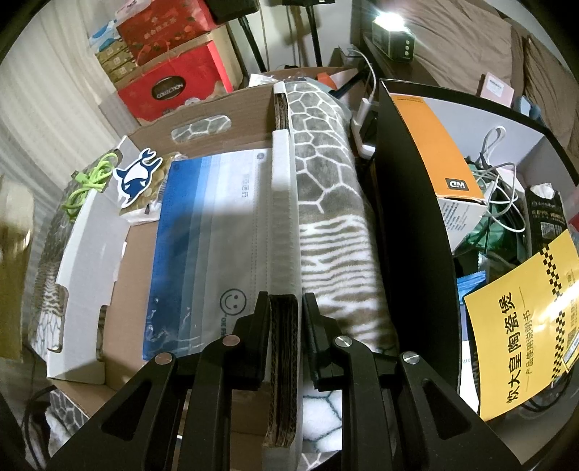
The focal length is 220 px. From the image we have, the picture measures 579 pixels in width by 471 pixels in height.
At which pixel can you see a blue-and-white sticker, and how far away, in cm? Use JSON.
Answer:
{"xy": [135, 177], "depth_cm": 16.6}

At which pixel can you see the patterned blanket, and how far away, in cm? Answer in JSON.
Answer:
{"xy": [325, 188], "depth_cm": 16.6}

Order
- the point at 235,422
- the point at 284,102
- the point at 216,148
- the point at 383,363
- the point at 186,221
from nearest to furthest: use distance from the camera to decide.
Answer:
the point at 383,363
the point at 235,422
the point at 284,102
the point at 186,221
the point at 216,148

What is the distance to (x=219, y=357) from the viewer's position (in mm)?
67

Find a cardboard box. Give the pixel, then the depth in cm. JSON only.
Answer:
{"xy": [285, 173], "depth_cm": 10.0}

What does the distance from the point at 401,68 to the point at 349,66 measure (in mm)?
320

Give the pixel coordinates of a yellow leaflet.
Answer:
(521, 322)

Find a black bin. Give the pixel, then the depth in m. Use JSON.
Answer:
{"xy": [409, 217], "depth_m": 0.133}

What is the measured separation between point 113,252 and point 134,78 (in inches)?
25.50

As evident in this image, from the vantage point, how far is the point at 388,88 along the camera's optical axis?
0.513 feet

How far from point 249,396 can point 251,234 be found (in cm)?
10.5

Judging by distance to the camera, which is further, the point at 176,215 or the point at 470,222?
the point at 176,215

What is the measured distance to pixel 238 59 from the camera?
693mm

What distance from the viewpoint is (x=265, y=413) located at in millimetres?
100

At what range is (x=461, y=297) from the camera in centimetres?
11.8

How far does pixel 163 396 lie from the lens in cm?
4.7

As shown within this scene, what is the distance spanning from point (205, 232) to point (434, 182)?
152mm

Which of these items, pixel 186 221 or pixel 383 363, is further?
pixel 186 221

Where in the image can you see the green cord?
(91, 180)

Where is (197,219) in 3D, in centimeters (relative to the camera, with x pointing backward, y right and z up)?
(-15.8, -6.8, 1.5)

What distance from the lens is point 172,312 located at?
132 millimetres

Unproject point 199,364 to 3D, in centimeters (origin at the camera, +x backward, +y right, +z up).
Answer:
(-6.3, -2.9, -4.2)

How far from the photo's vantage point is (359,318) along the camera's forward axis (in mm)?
119
